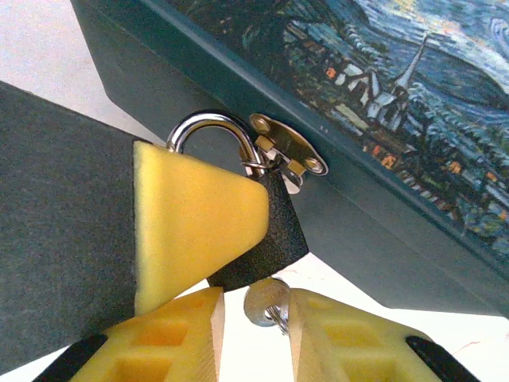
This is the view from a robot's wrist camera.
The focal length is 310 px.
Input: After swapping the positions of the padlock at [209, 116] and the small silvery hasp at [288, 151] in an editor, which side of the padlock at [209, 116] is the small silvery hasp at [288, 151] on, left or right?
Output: left
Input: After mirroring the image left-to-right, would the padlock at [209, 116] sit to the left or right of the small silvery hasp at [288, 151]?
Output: right
